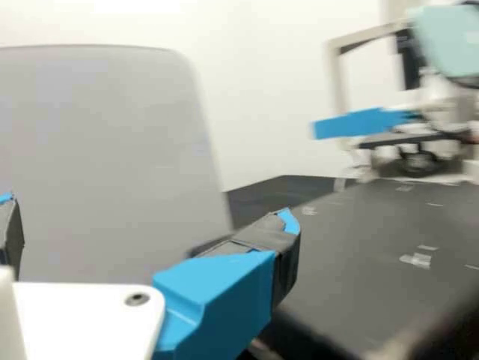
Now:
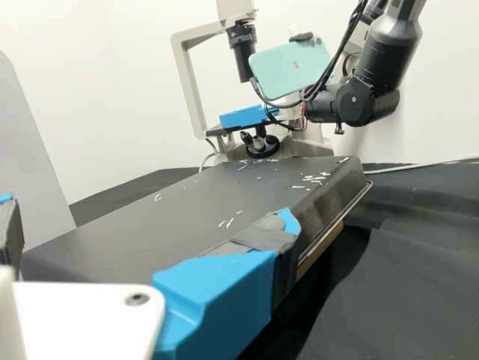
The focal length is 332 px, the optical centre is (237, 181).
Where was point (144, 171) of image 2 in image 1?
[270, 175]
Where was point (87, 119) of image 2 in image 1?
[225, 124]
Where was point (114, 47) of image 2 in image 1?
[256, 55]
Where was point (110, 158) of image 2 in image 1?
[241, 161]
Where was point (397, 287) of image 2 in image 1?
out of view
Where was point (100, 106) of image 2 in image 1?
[238, 111]
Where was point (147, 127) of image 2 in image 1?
[278, 132]
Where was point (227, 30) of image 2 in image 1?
[397, 33]
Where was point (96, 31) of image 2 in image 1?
[242, 41]
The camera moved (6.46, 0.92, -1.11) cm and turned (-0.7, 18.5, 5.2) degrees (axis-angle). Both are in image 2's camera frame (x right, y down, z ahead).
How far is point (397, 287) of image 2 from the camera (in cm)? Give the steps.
Match in image 1: out of view, so can't triangulate
Estimated depth ≈ 34.2 cm
